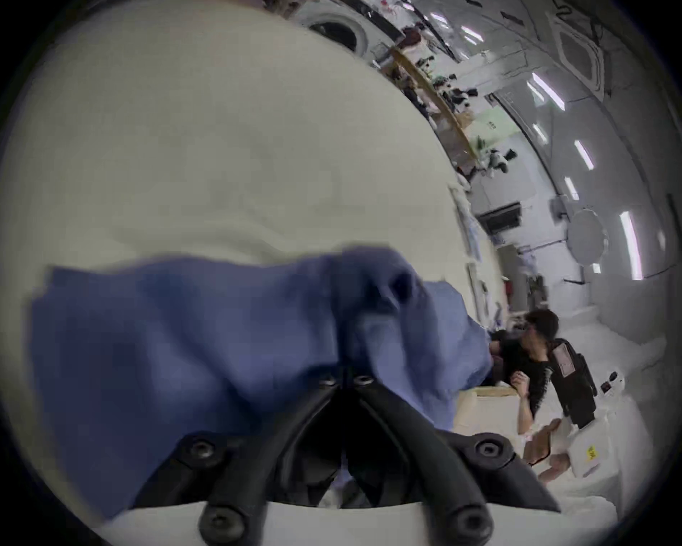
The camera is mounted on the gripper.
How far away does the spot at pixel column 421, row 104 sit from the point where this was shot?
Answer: 304.3 cm.
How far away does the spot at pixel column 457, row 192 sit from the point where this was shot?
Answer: 55.3 cm.
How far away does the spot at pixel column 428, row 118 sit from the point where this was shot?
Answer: 306.8 cm.
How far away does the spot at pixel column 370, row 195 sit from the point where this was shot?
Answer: 20.8 cm.
